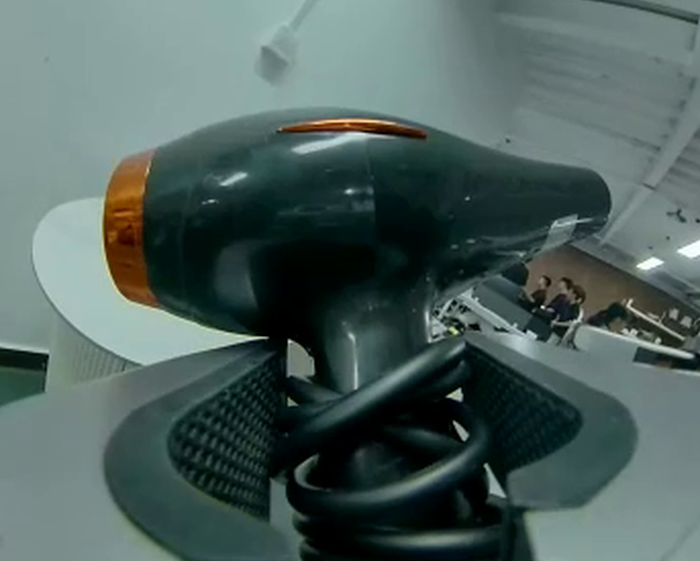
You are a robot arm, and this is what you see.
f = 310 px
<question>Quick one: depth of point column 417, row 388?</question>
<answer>The depth is 10.0 centimetres.</answer>
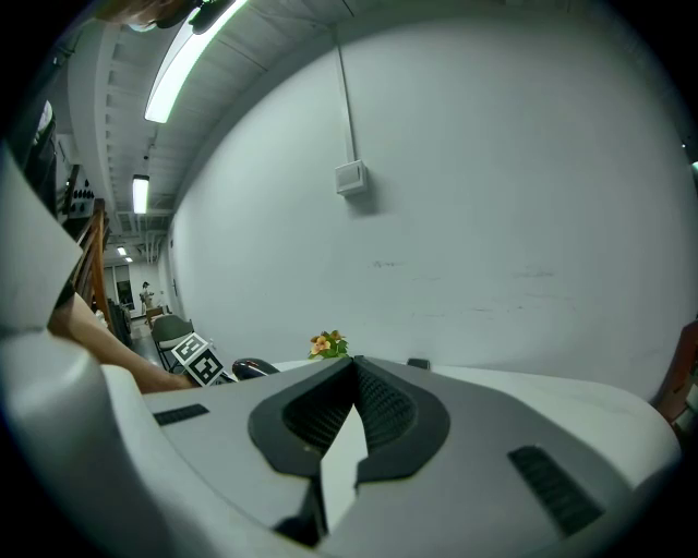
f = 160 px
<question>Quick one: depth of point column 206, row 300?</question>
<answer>The depth is 120.9 centimetres.</answer>
